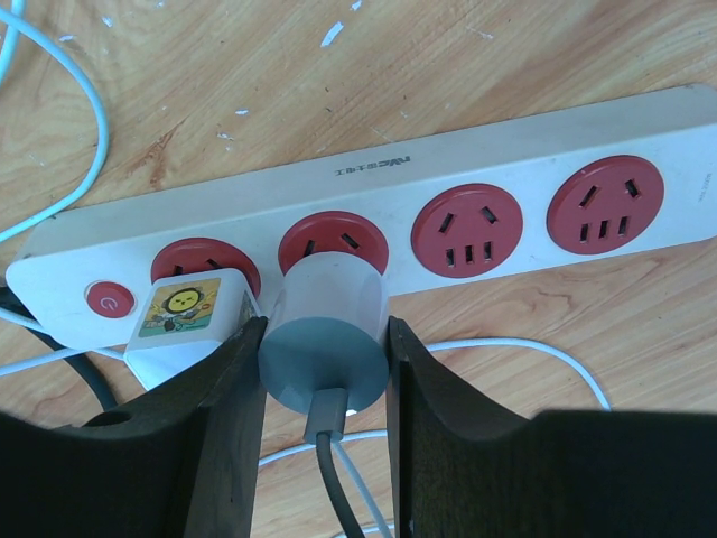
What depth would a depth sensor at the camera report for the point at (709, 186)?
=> 15.6 cm
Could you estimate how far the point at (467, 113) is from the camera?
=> 16.4 cm
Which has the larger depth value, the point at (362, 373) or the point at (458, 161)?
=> the point at (458, 161)
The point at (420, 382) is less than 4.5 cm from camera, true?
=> nope
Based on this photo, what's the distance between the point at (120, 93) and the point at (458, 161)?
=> 11.0 cm
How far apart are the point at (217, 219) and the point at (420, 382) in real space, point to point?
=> 9.0 cm
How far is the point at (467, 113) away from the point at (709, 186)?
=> 8.0 cm
